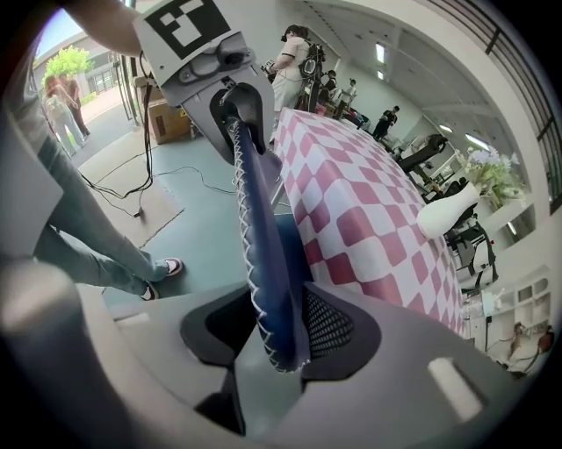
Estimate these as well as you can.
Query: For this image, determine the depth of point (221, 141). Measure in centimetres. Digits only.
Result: 13.3
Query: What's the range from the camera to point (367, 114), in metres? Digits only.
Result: 3.883
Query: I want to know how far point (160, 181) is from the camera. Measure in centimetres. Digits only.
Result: 93.3
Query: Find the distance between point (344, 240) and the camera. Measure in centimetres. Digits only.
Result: 25.5
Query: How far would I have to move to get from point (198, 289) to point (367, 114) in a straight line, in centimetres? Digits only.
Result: 692.8
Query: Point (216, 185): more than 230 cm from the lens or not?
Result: no
